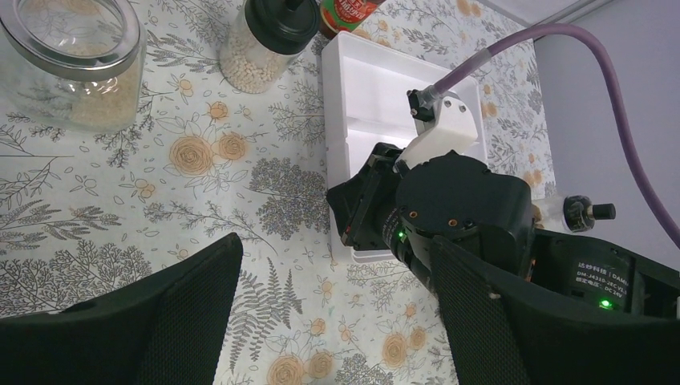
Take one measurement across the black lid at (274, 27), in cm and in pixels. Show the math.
Real span ≈ 5.9 cm
Edge pixels: (248, 27), (317, 27)
Apparent span = 317 - 248 = 69 px
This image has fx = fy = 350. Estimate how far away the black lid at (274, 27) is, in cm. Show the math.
Depth = focal length * real span / apparent span = 350 * 5.9 / 69 = 29.9 cm
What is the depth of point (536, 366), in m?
0.069
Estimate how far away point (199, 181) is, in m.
0.330
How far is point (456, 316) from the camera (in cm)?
11.5
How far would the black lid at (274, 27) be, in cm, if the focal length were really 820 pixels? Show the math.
Depth = focal length * real span / apparent span = 820 * 5.9 / 69 = 70.1 cm
